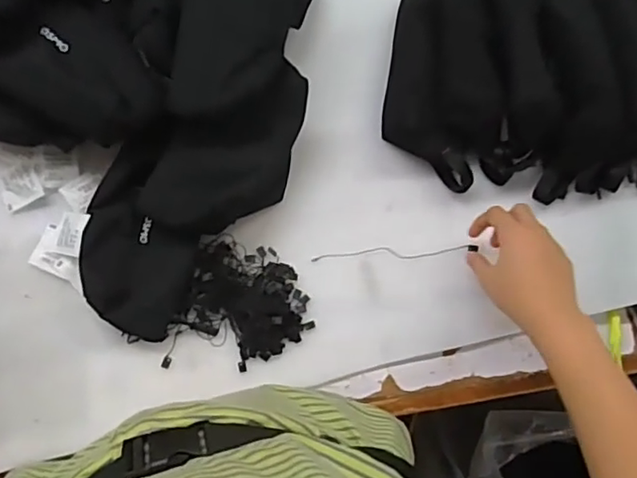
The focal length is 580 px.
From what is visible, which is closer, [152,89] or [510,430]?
[152,89]

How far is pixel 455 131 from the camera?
1.845 ft

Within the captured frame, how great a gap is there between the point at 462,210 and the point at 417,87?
13.3 centimetres

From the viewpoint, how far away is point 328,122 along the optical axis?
604 mm

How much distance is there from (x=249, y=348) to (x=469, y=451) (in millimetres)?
365

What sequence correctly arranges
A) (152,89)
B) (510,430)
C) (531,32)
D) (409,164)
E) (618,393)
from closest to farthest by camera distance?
1. (618,393)
2. (152,89)
3. (531,32)
4. (409,164)
5. (510,430)

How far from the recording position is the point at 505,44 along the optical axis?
55.3cm

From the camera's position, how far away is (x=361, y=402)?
21.82 inches

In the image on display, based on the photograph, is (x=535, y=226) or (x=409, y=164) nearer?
(x=535, y=226)

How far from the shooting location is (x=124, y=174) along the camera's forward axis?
1.712 feet

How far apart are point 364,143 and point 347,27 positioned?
0.129 m

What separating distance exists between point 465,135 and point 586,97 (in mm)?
115

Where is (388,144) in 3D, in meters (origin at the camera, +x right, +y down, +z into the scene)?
(0.072, -0.097, 0.604)

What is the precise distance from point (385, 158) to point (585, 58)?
8.28 inches

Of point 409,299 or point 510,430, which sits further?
point 510,430

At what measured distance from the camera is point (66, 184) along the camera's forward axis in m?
0.557

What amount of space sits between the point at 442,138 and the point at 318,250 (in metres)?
0.165

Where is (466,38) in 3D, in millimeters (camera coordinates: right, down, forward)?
(141, -191, 555)

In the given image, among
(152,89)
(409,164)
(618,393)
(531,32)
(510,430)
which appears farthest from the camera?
(510,430)

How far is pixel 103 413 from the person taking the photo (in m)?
0.537

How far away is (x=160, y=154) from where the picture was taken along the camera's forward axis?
0.512 meters

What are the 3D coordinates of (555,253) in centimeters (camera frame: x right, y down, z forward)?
(20.7, 1.3, 51.0)

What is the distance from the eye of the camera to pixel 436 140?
1.895ft
